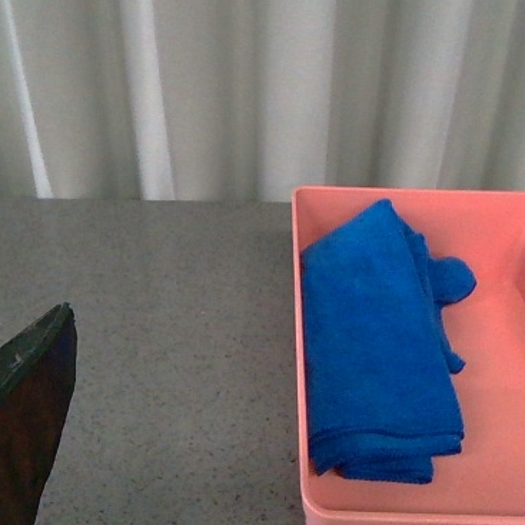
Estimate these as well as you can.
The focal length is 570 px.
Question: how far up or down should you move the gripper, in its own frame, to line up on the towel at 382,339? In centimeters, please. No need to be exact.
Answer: You'd move 23 cm down.

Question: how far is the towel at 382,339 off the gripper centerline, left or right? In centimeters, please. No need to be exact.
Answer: Something like 8 cm right.

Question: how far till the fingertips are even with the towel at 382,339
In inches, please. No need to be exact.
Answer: Something like 9 in.

